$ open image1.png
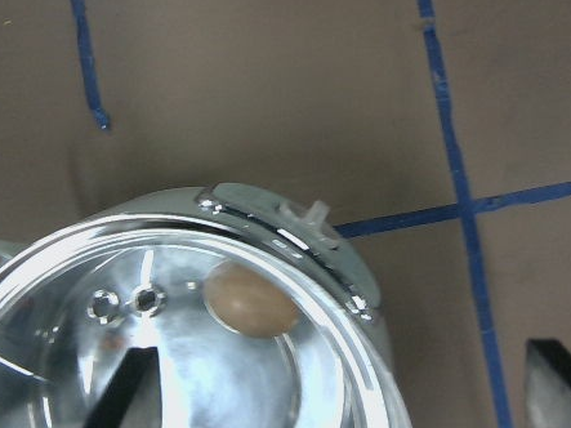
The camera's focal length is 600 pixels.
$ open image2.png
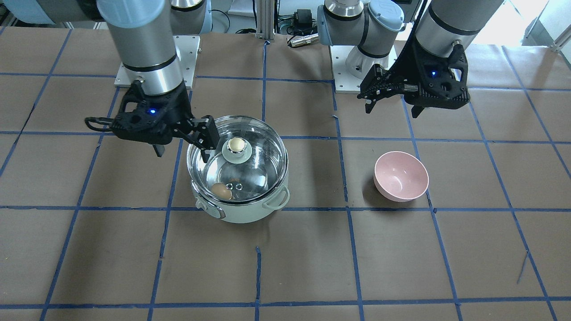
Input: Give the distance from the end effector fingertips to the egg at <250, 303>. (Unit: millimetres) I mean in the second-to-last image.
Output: about 186 millimeters
